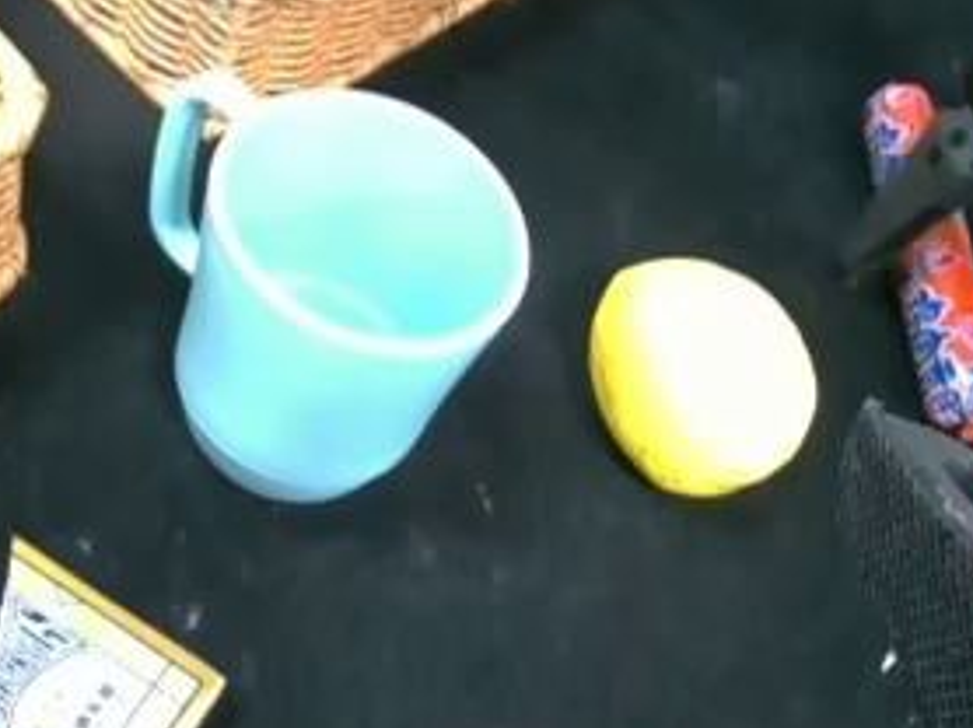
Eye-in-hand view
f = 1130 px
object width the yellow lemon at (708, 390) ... 6.7 cm
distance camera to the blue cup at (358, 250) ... 32.2 cm
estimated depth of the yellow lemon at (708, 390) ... 34.2 cm
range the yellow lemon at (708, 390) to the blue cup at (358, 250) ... 11.5 cm
